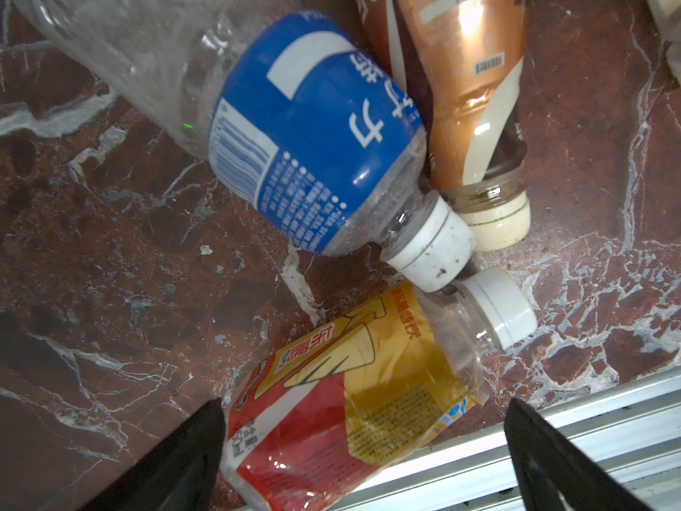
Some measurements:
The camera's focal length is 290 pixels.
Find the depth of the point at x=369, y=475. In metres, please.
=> About 0.107 metres.
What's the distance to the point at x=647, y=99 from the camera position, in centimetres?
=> 11.9 centimetres from the camera.
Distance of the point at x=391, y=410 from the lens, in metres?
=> Somewhere near 0.099 metres.
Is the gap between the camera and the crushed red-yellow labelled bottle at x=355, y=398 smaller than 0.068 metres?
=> no
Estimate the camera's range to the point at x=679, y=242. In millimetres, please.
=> The camera is 130 millimetres from the point at x=679, y=242.
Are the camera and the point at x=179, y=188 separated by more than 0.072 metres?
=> yes
